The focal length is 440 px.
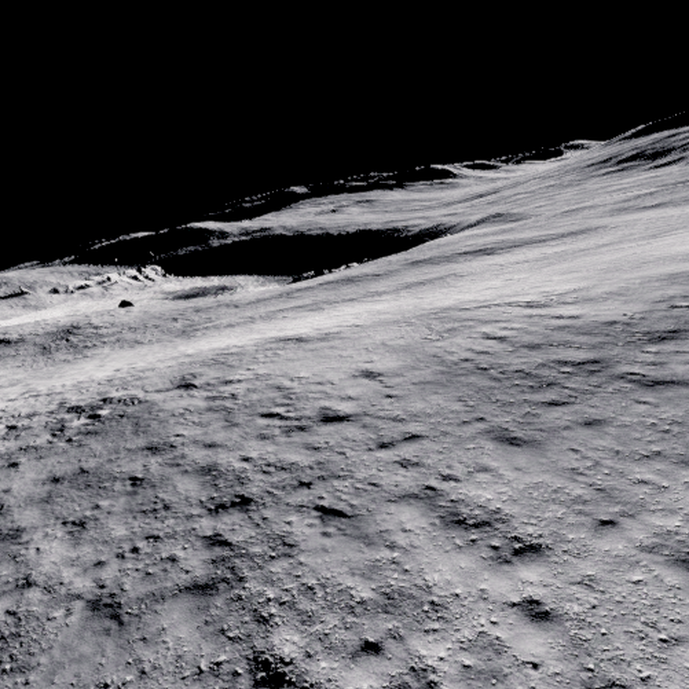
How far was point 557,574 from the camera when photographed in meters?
6.27

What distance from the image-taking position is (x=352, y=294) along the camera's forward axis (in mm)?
44730

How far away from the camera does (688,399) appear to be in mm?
9434

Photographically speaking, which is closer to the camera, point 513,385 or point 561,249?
point 513,385

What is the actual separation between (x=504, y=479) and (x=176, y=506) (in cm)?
709

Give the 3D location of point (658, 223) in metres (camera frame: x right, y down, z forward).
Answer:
(32.50, -12.53, 43.43)

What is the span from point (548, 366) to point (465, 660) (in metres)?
8.97

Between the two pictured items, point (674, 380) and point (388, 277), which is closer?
point (674, 380)

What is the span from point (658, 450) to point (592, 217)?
63.3 meters

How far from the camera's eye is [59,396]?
21.6 metres

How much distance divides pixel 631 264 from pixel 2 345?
70.1m

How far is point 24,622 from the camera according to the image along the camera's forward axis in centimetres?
793

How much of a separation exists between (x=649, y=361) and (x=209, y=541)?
11637mm

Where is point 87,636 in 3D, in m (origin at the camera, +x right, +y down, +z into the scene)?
(-4.04, 4.59, 7.33)

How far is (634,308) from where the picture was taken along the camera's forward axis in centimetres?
1544

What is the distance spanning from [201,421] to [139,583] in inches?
255

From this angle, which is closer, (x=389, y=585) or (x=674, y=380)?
(x=389, y=585)

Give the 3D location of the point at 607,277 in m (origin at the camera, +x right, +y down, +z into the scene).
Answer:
(13.17, -3.38, 21.23)

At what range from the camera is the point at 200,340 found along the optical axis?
35645mm

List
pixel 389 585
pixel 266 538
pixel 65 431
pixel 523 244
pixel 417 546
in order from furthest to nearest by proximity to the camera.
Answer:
pixel 523 244
pixel 65 431
pixel 266 538
pixel 417 546
pixel 389 585

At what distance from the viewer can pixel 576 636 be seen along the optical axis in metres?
5.39

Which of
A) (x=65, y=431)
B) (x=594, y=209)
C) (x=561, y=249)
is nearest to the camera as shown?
(x=65, y=431)

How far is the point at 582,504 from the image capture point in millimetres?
7398
